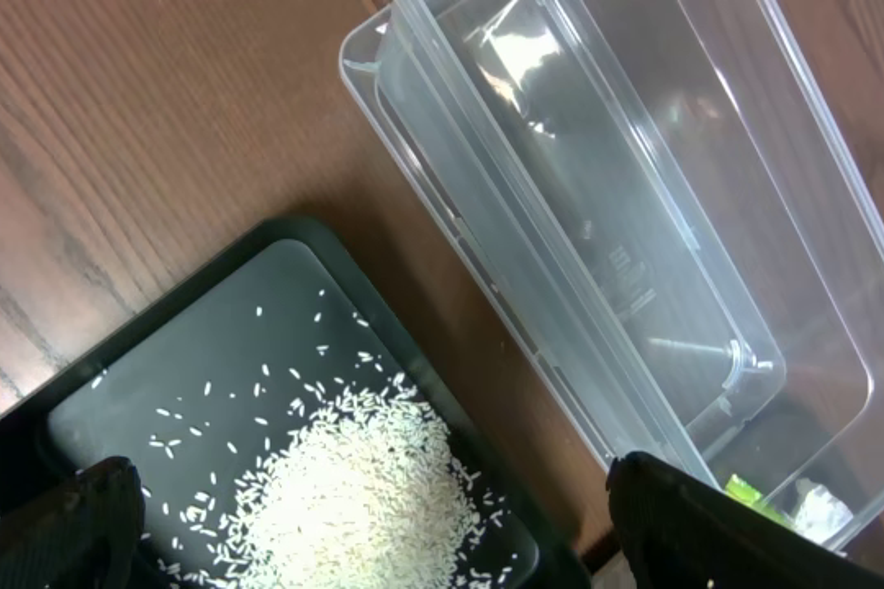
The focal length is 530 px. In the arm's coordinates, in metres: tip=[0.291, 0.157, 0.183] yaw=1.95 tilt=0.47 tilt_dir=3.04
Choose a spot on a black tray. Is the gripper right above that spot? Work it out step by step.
Black tray: pixel (287, 272)
Where the gripper would land: (287, 346)
Offset right in the picture ~ 0.000 m
Offset up in the picture ~ 0.039 m
Picture right, in the arm's axes = (cos(yaw), sin(yaw)) = (cos(1.95), sin(1.95)) = (-0.370, 0.929)
Picture up, in the arm's axes = (-sin(yaw), cos(yaw)) = (-0.929, -0.370)
Move = offset right * picture right + offset up * picture up = 0.000 * (-0.370, 0.929) + 0.039 * (-0.929, -0.370) = (-0.036, -0.014) m
New position = tip + move = (0.291, 0.157) + (-0.036, -0.014) = (0.255, 0.143) m
Length of the move = sqrt((-0.036)**2 + (-0.014)**2) = 0.039 m
Lined up (within 0.02 m)? 0.039 >= 0.02, so no
